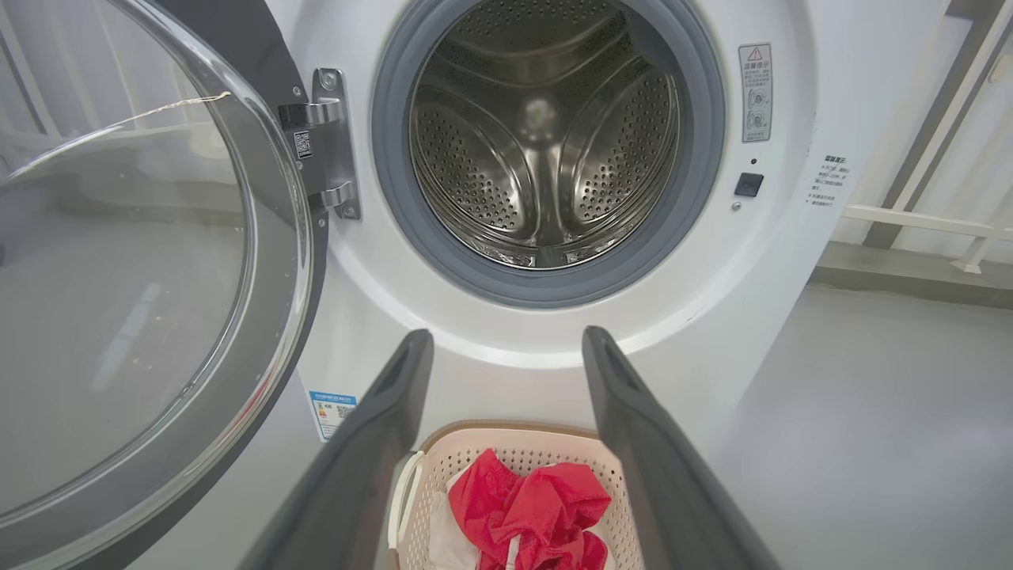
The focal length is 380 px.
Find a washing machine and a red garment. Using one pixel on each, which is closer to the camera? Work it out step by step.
Washing machine: pixel (321, 175), depth ≈ 39.1 cm
Red garment: pixel (543, 505), depth ≈ 44.3 cm
Depths: 39.1 < 44.3
Answer: washing machine
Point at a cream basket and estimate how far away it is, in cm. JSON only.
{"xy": [533, 446], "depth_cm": 56.3}
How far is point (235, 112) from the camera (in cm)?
28.2
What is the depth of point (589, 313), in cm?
51.5
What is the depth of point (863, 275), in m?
1.304
